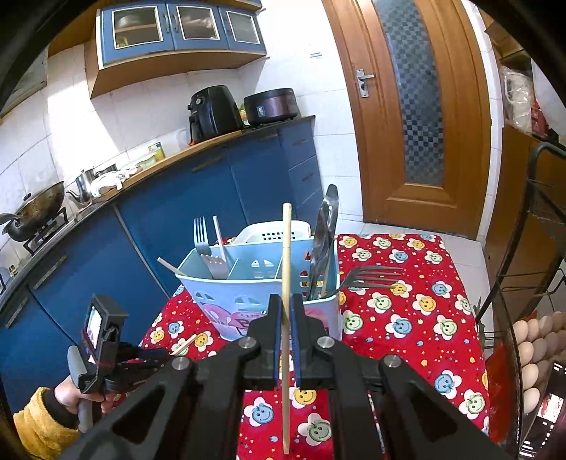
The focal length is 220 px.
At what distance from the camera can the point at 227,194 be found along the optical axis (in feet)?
2.79

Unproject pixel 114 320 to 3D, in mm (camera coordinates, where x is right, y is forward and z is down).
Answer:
(-196, 183, 85)

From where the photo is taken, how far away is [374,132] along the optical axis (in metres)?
1.09

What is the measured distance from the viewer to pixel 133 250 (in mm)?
558

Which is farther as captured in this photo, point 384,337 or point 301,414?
point 384,337

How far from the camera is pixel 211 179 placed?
0.77 metres

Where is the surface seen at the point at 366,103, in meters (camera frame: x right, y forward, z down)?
(0.482, 1.000, -0.834)

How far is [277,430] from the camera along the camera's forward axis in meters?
0.19

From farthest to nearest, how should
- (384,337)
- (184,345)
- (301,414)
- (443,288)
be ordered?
(184,345) → (443,288) → (384,337) → (301,414)

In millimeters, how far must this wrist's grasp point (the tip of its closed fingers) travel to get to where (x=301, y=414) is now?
178

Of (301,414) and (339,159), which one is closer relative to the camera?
(301,414)

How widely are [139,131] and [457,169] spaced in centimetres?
181.1

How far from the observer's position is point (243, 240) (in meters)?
0.41

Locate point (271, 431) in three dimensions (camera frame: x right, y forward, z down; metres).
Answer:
(-0.014, 0.185, 0.217)

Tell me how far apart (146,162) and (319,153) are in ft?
3.61

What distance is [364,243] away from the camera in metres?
0.44

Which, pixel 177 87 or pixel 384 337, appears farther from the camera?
pixel 177 87

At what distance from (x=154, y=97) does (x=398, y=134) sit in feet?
4.71

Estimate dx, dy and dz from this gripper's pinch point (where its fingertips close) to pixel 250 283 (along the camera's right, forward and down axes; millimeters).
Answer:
(-34, 80, 0)

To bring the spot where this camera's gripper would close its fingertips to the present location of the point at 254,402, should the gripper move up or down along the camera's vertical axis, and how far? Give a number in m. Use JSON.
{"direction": "down", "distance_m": 0.163}

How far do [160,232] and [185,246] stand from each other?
11.5cm

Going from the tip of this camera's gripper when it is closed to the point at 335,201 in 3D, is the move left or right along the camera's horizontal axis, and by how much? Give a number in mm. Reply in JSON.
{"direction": "right", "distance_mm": 52}

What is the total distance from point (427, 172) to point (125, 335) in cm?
167.1

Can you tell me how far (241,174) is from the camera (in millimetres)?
887

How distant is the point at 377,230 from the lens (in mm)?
1421

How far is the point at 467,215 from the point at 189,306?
1.52 metres

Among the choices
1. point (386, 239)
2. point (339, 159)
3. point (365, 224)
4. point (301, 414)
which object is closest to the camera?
point (301, 414)
